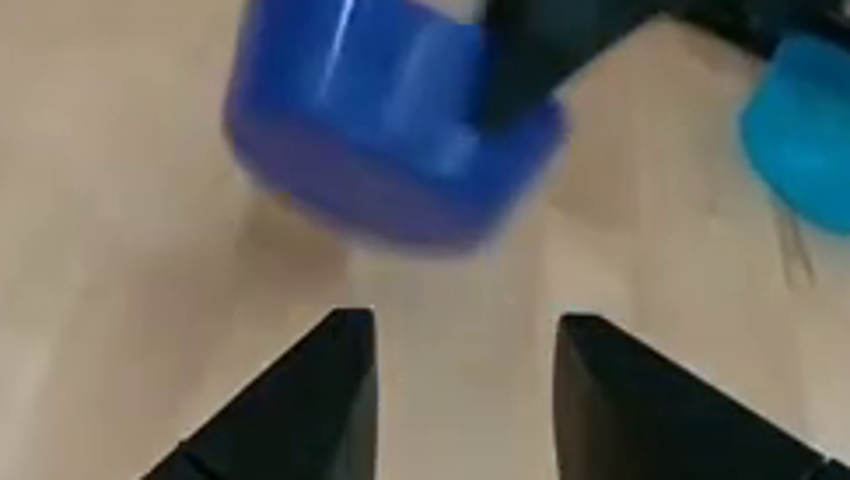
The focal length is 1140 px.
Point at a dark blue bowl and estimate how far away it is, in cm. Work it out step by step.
Pixel: (358, 138)
Edges: (240, 60), (535, 178)
Apparent size = sqrt((535 - 240)^2 + (178 - 60)^2) = 318 px
Physical size: about 9.7 cm
Depth = focal length * physical size / apparent size = 1140 * 9.7 / 318 = 34.8 cm
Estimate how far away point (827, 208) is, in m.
0.620
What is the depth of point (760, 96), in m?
0.646
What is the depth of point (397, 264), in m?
0.471
